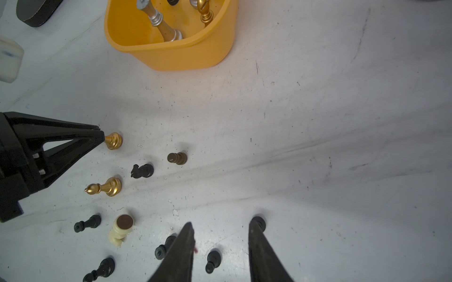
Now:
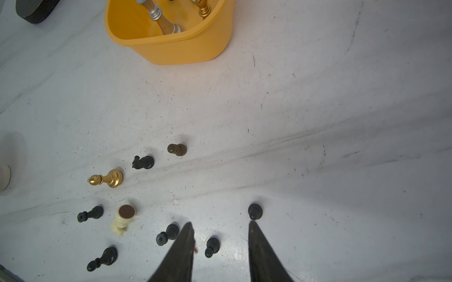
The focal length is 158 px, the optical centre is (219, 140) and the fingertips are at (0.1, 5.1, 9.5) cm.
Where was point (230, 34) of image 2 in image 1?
[232, 41]
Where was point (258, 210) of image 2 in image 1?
[261, 223]
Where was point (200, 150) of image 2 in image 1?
[201, 160]
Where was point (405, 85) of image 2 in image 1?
[414, 96]
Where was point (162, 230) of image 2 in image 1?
[161, 242]
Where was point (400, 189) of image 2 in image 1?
[410, 204]
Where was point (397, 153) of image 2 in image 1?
[406, 167]
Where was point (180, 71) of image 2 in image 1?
[181, 77]
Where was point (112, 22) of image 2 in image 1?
[112, 28]
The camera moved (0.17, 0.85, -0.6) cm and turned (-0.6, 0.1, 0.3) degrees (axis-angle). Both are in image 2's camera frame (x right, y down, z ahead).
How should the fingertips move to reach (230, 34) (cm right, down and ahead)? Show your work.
Same point in image 1: (232, 41)
Lens distortion: small
Corrected for the turn = (232, 41) rotated by (0.6, -0.1, -0.3) degrees = (231, 39)
Parallax in y = 39 − 34 = 5 px, too small to triangulate
Depth ≈ 20.4 cm
Right of the camera ≈ 1.4 cm
Down from the camera ≈ -12.8 cm
From the fingertips = (right, down, depth) − fingertips = (1.4, -12.8, 20.4) − (0.1, 5.1, 9.5) = (1.3, -17.9, 10.9) cm
Between the fingers? no
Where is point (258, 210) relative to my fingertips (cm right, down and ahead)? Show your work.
Same point in image 1: (261, 223)
Lens distortion: small
Corrected for the turn = (261, 223) rotated by (0.6, -0.1, -0.3) degrees = (261, 221)
Parallax in y = 221 − 210 = 11 px
Pixels from centre = 221 − 140 = 81 px
Depth = (focal length × move down − pixels from centre × move ahead) ÷ parallax = (158 × 0.85 − 81 × (-0.6)) ÷ 11 = (134.3 − (-48.6)) ÷ 11 = 182.9 ÷ 11 = 16.6 cm
Right of the camera ≈ 4.0 cm
Down from the camera ≈ 6.8 cm
From the fingertips = (right, down, depth) − fingertips = (4.0, 6.8, 16.6) − (0.1, 5.1, 9.5) = (3.9, 1.7, 7.1) cm
Between the fingers? no
